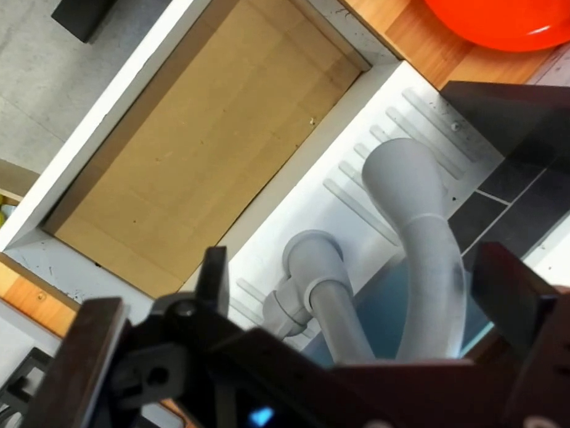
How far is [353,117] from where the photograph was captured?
14.26 inches

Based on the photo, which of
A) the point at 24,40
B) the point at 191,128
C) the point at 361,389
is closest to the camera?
the point at 361,389

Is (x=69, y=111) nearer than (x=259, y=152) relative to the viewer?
No

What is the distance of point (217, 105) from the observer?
43.7 centimetres

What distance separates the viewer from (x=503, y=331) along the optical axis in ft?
0.47

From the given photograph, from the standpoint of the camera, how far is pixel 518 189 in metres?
0.33

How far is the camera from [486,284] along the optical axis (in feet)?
0.51

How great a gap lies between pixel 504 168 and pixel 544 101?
0.12 metres

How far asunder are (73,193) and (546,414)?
451 mm

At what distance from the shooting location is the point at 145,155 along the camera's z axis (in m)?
0.44

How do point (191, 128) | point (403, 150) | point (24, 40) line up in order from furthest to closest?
point (24, 40)
point (191, 128)
point (403, 150)

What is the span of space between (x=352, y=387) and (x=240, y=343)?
2.4 centimetres

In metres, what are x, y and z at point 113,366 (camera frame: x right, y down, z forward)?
(-0.036, 0.032, 0.095)

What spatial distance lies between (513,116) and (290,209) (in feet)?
0.57

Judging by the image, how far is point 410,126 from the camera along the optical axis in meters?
0.36

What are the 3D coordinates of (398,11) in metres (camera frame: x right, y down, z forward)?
(0.083, -0.149, 0.334)

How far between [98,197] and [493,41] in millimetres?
374

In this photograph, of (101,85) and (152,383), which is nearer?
(152,383)

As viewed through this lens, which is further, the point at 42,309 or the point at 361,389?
the point at 42,309

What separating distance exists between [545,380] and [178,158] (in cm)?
40.8

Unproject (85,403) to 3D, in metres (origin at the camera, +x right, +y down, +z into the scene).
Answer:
(-0.036, 0.034, 0.082)

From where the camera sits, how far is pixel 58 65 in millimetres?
848

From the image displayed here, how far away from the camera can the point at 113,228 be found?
1.519 ft
